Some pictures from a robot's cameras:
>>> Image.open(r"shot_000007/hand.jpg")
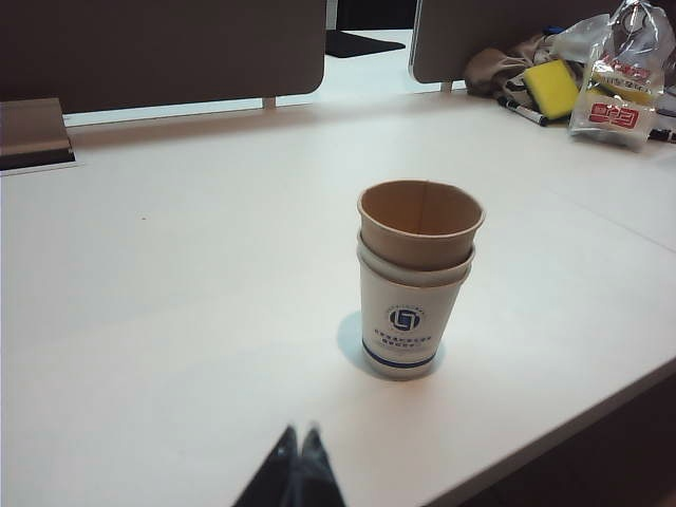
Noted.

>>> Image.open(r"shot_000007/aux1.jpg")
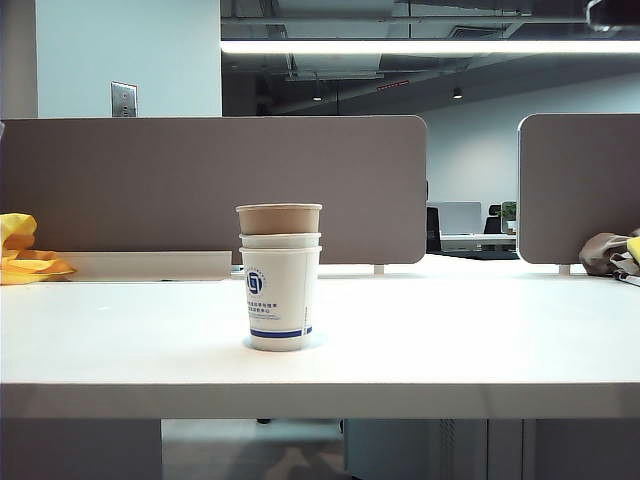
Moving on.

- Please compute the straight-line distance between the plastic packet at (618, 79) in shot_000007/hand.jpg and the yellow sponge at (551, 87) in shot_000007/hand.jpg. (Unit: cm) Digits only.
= 11.3
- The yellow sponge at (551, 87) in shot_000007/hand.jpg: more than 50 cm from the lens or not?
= yes
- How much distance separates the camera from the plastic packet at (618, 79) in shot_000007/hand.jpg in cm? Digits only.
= 77.2
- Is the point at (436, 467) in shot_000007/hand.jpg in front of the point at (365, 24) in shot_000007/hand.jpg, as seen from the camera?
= yes
